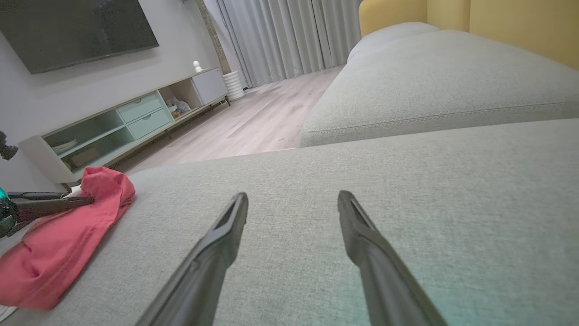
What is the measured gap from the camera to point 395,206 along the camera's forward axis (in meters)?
0.17

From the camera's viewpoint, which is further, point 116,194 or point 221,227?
point 116,194

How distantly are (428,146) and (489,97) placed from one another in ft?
0.82

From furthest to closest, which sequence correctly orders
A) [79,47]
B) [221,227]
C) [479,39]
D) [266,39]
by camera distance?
[266,39], [79,47], [479,39], [221,227]

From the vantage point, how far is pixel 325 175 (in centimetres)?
23.1

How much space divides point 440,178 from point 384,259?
0.488 feet

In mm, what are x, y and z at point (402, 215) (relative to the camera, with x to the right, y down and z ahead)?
(80, 24, 157)

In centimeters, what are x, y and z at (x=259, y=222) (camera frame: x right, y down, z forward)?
(-2.7, 3.6, 19.5)

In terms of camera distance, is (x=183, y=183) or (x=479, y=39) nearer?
(x=183, y=183)

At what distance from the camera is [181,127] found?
2662mm

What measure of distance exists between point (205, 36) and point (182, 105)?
1245 millimetres

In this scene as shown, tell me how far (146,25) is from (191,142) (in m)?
1.38

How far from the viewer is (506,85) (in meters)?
0.36

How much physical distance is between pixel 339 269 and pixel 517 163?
17.0cm

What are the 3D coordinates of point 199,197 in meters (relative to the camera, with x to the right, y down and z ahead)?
(-0.110, 0.020, 0.271)

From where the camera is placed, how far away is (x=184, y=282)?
6.2 centimetres

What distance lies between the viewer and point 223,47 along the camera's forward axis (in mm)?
3240

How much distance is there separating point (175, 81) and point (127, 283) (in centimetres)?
257.2

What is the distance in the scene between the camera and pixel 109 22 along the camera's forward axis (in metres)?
1.89

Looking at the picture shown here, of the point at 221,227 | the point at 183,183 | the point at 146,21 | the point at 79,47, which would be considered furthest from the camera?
the point at 146,21

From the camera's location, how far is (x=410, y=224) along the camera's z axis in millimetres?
149

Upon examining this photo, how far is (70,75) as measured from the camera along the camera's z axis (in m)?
1.70

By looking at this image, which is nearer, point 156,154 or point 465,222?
point 465,222
